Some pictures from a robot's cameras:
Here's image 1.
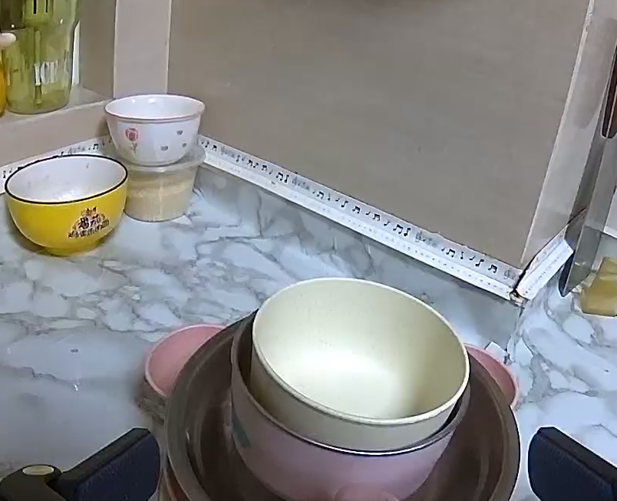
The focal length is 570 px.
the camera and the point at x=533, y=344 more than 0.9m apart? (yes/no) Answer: no
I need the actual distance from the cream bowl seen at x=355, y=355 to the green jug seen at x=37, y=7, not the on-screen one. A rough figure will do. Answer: approx. 0.51m
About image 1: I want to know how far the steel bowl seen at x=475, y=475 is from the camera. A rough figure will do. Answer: approx. 0.28m
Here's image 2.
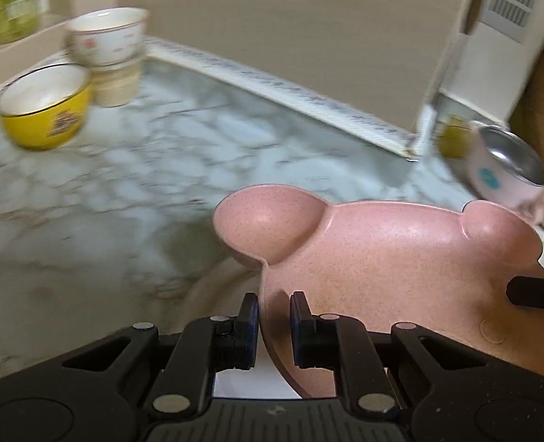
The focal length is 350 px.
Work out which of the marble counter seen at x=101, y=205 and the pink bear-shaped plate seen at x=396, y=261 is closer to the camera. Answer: the pink bear-shaped plate
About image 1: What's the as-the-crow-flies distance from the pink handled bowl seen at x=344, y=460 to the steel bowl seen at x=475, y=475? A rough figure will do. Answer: approx. 0.09m
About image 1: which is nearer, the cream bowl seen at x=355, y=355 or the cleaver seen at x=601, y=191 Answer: the cream bowl
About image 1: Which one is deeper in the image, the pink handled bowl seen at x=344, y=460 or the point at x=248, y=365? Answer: the point at x=248, y=365
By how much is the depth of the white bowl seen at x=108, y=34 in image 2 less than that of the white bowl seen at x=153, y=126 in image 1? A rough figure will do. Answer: 0.22m
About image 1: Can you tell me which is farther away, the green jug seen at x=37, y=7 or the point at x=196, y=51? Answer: the point at x=196, y=51
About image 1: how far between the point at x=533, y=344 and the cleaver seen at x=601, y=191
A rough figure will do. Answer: approx. 0.19m
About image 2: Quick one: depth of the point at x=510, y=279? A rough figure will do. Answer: approx. 0.20m
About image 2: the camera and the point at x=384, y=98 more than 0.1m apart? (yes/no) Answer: yes
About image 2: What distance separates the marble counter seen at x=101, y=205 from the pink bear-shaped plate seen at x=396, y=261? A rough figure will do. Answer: approx. 0.29m
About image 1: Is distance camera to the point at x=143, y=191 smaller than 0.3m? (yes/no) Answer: no
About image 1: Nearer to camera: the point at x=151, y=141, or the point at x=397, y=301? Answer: the point at x=397, y=301
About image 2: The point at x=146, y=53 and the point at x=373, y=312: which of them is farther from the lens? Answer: the point at x=146, y=53
